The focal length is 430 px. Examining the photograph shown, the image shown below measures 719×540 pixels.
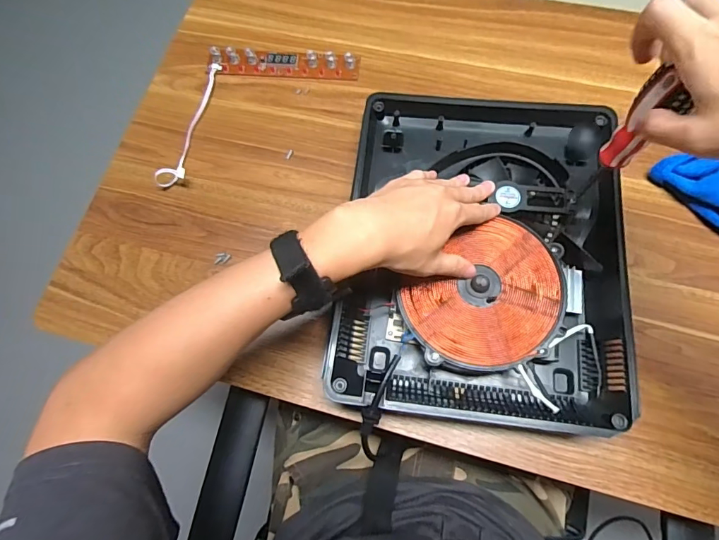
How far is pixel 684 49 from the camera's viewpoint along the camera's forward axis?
25.1 centimetres

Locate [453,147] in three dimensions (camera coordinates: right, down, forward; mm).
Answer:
(105, -138, 488)

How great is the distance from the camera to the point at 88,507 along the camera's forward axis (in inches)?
10.11

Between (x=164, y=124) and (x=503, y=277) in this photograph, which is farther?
(x=164, y=124)

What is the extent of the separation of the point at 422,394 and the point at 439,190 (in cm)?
19.6

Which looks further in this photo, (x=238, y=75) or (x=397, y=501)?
(x=238, y=75)

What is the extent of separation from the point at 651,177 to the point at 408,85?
0.31m

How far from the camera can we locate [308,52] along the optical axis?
1.885ft

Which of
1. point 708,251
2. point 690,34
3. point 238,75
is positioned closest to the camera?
point 690,34

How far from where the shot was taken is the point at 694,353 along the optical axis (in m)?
0.43

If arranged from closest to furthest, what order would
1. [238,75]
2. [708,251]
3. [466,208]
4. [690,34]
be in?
[690,34] < [466,208] < [708,251] < [238,75]

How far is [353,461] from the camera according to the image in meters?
0.56

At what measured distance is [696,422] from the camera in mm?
414

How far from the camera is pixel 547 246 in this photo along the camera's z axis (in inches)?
16.82

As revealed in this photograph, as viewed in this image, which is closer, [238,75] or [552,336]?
[552,336]

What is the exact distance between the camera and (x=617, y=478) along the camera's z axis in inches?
15.90

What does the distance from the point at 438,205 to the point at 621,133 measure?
15.0 cm

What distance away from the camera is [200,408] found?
1.669 ft

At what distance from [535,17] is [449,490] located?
0.62 metres

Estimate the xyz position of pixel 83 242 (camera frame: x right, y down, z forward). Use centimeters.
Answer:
(-32.7, -3.2, 51.3)

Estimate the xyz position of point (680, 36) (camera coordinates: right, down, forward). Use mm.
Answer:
(187, -136, 252)

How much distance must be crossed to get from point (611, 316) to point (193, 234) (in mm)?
462

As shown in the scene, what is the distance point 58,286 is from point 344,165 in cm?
36.2
